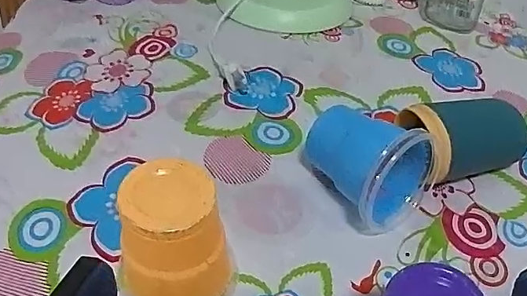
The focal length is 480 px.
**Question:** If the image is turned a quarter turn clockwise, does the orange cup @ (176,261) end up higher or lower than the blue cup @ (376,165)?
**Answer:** higher

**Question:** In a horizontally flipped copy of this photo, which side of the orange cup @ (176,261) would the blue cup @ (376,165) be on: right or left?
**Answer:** left

